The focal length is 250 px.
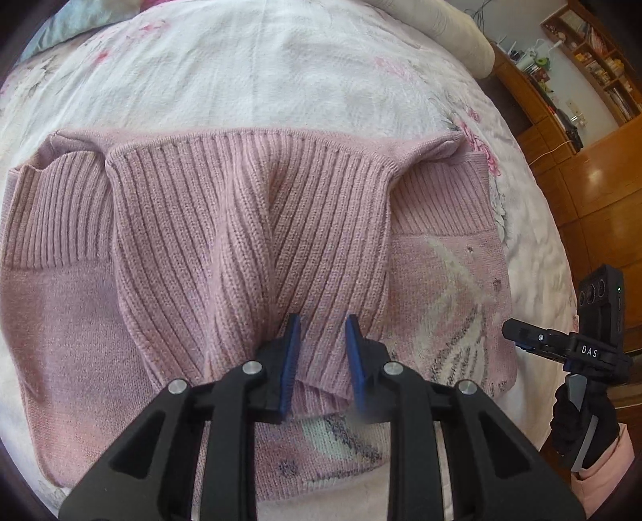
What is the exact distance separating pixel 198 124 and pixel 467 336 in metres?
0.286

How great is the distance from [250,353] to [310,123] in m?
0.184

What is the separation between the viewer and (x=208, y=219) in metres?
0.119

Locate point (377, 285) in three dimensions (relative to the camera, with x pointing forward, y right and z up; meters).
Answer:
(0.134, 0.031, -0.012)

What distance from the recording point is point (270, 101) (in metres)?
0.184

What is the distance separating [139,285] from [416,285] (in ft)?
0.568

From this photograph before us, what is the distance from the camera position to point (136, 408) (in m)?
0.093

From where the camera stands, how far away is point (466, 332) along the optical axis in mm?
179

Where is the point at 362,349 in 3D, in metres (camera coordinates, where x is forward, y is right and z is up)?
(0.093, 0.016, -0.034)

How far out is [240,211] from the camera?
0.111 metres

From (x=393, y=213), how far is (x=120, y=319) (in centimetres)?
19.1

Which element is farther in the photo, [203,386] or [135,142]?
[135,142]

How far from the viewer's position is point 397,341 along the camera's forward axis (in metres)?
0.157

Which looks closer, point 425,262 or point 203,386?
point 203,386

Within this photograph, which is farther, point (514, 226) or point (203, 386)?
point (514, 226)

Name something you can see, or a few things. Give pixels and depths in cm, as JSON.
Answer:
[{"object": "dusty-pink knitted sweater", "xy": [248, 249], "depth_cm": 10.7}]

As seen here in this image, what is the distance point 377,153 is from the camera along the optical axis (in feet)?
0.515

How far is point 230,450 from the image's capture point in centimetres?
4.4
